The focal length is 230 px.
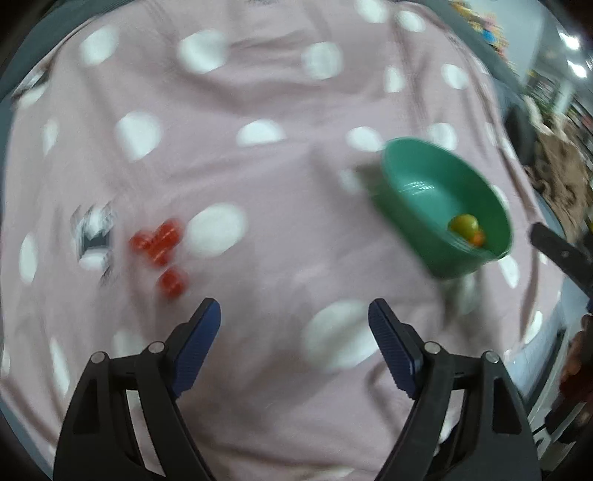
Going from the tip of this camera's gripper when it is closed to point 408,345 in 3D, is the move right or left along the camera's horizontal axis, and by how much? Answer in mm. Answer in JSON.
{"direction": "right", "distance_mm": 41}

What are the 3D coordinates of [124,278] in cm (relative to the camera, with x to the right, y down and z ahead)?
(-16.8, 3.5, 17.3)

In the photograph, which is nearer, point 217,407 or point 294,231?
point 217,407

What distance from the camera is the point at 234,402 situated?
0.412 feet

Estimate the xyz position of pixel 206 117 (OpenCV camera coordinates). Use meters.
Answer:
(-0.141, -0.194, 0.295)

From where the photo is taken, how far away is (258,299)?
0.678ft

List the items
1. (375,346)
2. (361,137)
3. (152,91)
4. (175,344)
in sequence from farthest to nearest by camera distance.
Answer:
(361,137)
(152,91)
(375,346)
(175,344)

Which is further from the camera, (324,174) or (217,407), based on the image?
(324,174)

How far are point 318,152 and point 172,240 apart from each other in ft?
0.740

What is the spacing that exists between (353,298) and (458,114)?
20.15 inches

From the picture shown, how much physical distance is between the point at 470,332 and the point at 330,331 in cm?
17.3

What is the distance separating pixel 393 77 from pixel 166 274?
21.99 inches

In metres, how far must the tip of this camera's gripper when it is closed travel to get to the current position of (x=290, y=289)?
0.085

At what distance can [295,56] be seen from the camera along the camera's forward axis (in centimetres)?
27.9

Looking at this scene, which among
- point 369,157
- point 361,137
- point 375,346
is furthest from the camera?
point 361,137

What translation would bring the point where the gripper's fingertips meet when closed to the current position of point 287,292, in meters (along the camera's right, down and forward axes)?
(-0.009, 0.013, 0.082)

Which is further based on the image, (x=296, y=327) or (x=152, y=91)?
(x=152, y=91)

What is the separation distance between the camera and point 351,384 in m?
0.150

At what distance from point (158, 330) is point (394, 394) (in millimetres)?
220

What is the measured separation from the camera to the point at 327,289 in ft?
0.706

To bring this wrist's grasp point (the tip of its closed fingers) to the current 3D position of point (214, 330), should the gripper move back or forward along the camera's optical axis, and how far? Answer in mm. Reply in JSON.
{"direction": "back", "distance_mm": 31}

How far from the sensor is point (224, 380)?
139 mm

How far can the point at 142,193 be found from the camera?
0.252 metres

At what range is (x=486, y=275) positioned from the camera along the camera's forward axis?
0.235 meters

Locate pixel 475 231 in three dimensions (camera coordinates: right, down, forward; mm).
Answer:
(241, -14, 237)

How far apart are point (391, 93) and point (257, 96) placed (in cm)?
30.9

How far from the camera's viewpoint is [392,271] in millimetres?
206
